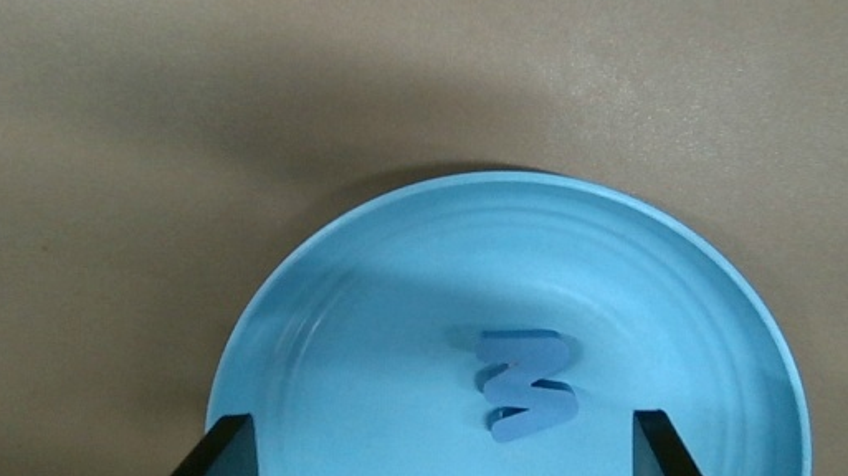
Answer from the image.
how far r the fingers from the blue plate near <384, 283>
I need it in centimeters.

Around 6.6 centimeters to the blue plate near <384, 283>.

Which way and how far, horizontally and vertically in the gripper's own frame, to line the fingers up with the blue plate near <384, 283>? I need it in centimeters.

You'd move 2.4 centimeters left and 2.1 centimeters up.

